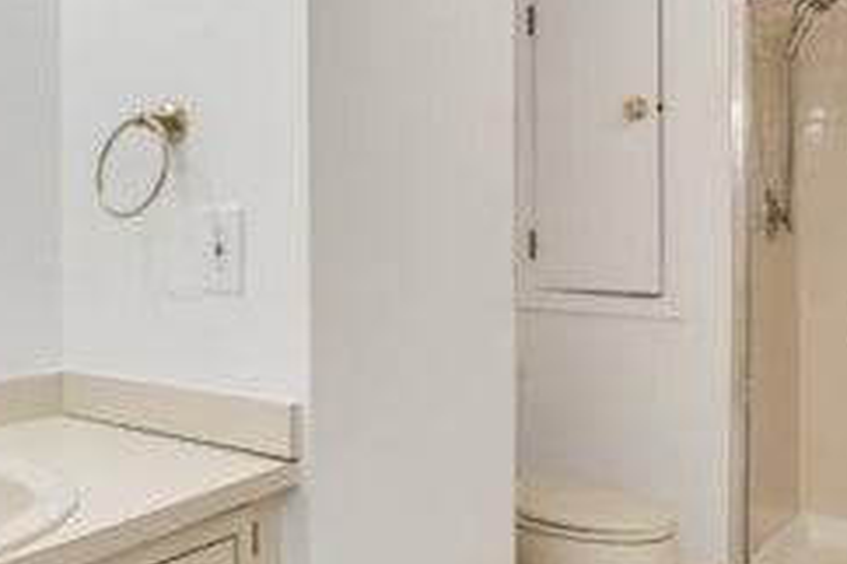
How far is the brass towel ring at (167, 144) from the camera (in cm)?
152.7
